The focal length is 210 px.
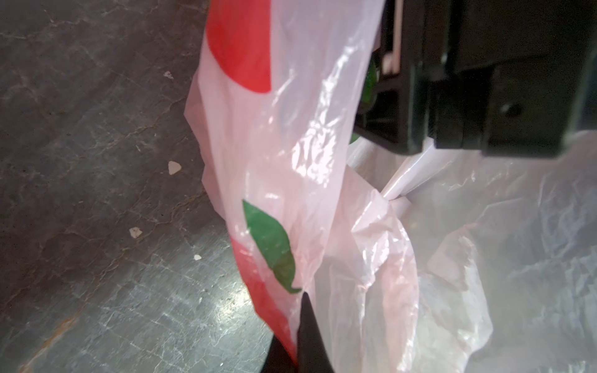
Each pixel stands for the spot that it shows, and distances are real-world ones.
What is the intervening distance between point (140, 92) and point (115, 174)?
2.15 inches

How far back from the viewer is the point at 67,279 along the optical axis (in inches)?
5.35

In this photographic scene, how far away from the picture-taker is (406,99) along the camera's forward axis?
0.201ft

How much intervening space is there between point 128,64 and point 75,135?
0.180 feet

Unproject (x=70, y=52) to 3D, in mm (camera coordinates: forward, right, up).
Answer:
(131, -142, 78)

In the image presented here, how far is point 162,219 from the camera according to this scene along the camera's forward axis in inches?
5.87

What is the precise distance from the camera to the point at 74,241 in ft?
0.45

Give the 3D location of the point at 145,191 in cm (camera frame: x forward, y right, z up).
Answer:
(14.5, -10.5, -0.4)

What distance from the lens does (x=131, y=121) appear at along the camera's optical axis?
0.14 meters

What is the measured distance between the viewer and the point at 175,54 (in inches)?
5.78

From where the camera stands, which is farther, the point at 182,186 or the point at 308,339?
the point at 182,186

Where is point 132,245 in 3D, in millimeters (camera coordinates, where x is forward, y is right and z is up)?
(145, -113, -39)

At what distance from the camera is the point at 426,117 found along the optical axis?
0.228 feet

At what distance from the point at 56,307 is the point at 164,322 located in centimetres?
6.4

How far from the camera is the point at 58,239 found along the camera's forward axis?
0.13m

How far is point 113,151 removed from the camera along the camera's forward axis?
0.14 metres

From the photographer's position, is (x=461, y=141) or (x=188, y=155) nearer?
(x=461, y=141)

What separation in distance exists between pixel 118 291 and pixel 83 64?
0.463 feet

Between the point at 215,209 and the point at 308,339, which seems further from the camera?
the point at 215,209

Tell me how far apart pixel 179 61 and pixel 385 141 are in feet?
0.50

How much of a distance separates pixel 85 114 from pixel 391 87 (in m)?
0.18
